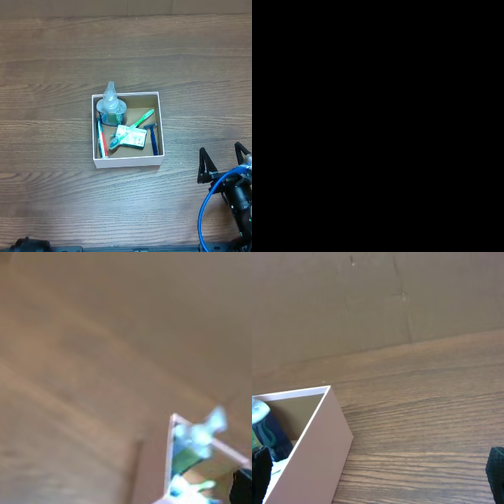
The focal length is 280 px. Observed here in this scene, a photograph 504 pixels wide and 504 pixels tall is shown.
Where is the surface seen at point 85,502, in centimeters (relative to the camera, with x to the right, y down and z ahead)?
(-6.6, 20.4, 45.4)

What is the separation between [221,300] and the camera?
76.8 centimetres

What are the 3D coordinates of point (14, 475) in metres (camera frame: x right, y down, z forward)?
(-0.171, 0.150, 0.415)

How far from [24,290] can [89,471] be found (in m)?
0.549

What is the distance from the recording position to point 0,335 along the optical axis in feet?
1.969

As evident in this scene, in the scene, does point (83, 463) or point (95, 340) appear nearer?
point (83, 463)

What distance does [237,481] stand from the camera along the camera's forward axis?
9.7 cm

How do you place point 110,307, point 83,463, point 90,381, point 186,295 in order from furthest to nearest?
1. point 110,307
2. point 186,295
3. point 90,381
4. point 83,463

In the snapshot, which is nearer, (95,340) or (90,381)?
(90,381)

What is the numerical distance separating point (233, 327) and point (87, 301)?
419mm

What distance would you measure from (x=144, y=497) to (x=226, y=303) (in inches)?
21.49

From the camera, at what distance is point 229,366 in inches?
34.07

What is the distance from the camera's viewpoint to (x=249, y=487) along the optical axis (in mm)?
89

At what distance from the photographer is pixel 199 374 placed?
0.899 meters

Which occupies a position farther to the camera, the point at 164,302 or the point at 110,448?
the point at 164,302

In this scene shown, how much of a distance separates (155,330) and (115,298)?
0.153m

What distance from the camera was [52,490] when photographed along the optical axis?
43.5 centimetres

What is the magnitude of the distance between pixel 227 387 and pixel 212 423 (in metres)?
0.433

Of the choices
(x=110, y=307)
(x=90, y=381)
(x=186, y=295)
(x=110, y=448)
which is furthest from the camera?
(x=110, y=307)

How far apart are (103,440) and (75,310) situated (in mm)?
455

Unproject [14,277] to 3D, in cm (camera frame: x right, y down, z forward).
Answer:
(-32.6, -29.3, 79.3)

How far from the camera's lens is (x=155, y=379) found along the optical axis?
84.8cm

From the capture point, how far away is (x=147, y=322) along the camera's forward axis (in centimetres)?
84.2
